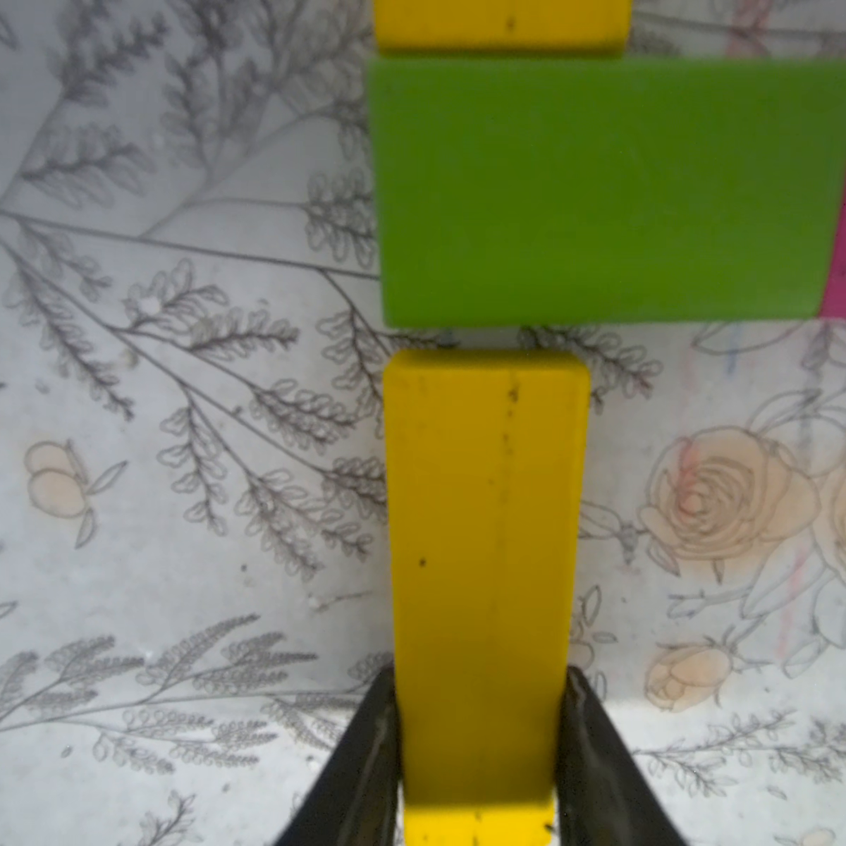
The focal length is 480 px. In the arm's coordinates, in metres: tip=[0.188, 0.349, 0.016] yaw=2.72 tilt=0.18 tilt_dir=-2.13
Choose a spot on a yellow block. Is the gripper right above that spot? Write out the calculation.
Yellow block: pixel (486, 513)
Going straight down, the gripper lands at: (482, 693)
Gap right in the image: about 0.000 m
Gap up in the image: about 0.043 m
Image right, in the arm's axes = (cos(yaw), sin(yaw)) = (cos(2.72), sin(2.72)) = (-0.912, 0.409)
Image up, in the arm's axes = (-sin(yaw), cos(yaw)) = (-0.409, -0.912)
Move = gap right * image right + gap up * image up = 0.000 * (-0.912, 0.409) + 0.043 * (-0.409, -0.912) = (-0.018, -0.039) m
Target = tip + move = (0.188, 0.349) + (-0.018, -0.039) = (0.170, 0.310) m
Length of the move = sqrt((-0.018)^2 + (-0.039)^2) = 0.043 m
Lined up (within 0.02 m)? 0.043 >= 0.02, so no
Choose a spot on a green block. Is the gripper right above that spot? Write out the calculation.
Green block: pixel (608, 191)
Going straight down, the gripper lands at: (482, 693)
Gap right in the image: about 0.015 m
Gap up in the image: about 0.084 m
Image right, in the arm's axes = (cos(yaw), sin(yaw)) = (cos(2.72), sin(2.72)) = (-0.912, 0.409)
Image up, in the arm's axes = (-sin(yaw), cos(yaw)) = (-0.409, -0.912)
Move = gap right * image right + gap up * image up = 0.015 * (-0.912, 0.409) + 0.084 * (-0.409, -0.912) = (-0.048, -0.070) m
Target = tip + move = (0.188, 0.349) + (-0.048, -0.070) = (0.140, 0.279) m
Length of the move = sqrt((-0.048)^2 + (-0.070)^2) = 0.085 m
Lined up (within 0.02 m)? 0.085 >= 0.02, so no
